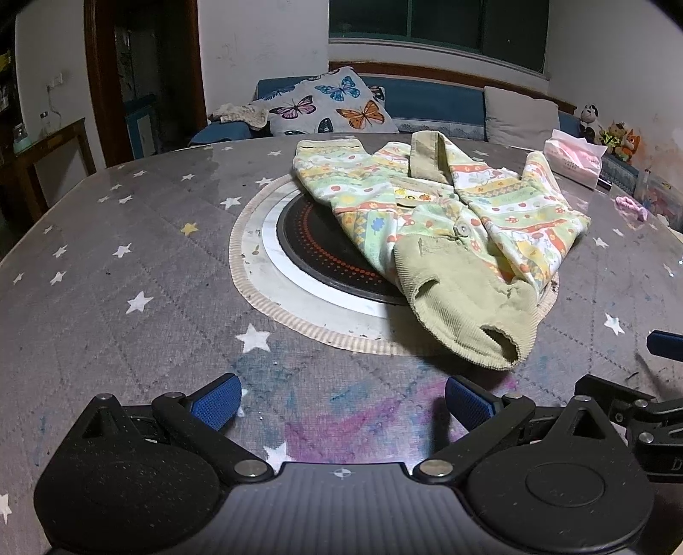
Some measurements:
The Euclidean distance from the surface at (265,71) to the surface at (334,118) measures 0.7 m.
Of the surface at (211,83) and the surface at (148,386), the shallower in depth is the surface at (148,386).
Out of the surface at (572,88) and the surface at (325,43), the one further from the camera is the surface at (572,88).
Judging by eye, the surface at (265,71) is 1.5 m from the camera.
The surface at (353,98) sits 1.4 m from the camera.
